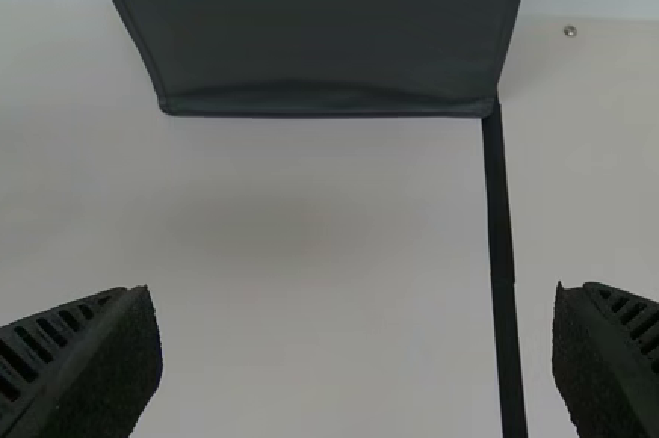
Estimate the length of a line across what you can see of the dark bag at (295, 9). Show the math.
True size: about 28.9 cm
Edge pixels: (118, 9), (516, 9)
Apparent size = 516 - 118 = 398 px
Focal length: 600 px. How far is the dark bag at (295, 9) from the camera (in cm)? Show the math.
Distance from the camera = focal length * true size / apparent size = 600 * 28.9 / 398 = 43.6 cm
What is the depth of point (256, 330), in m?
0.445
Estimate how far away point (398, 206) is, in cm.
49.5
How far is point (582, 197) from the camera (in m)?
0.508
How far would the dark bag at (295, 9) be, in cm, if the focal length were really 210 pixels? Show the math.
Distance from the camera = focal length * true size / apparent size = 210 * 28.9 / 398 = 15.2 cm
